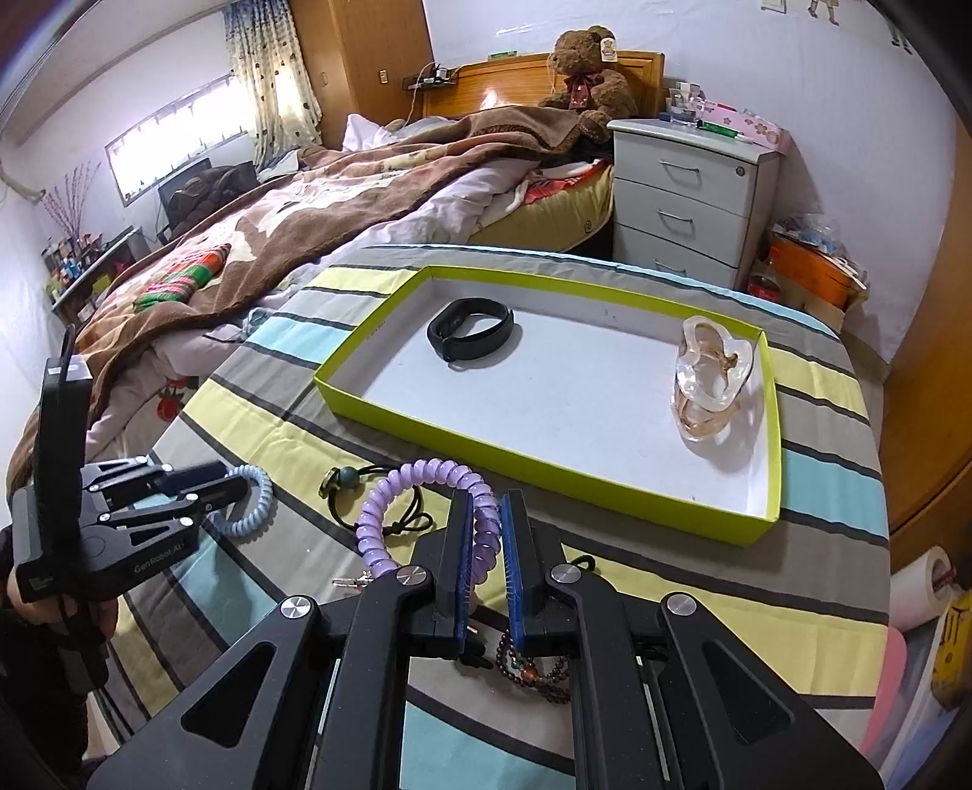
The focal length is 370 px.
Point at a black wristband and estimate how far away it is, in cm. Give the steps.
Position in the image: (477, 344)
Edge pixels: (427, 334), (513, 323)
Apparent size = sqrt((513 - 427)**2 + (334 - 323)**2) = 87 px
Real size ~ 6.2 cm
Distance = focal length * real size / apparent size = 370 * 6.2 / 87 = 26.4 cm
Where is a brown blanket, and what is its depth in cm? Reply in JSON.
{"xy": [291, 220], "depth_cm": 70.5}
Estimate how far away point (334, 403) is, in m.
0.235
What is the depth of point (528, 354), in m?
0.257
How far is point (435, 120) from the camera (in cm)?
147.6
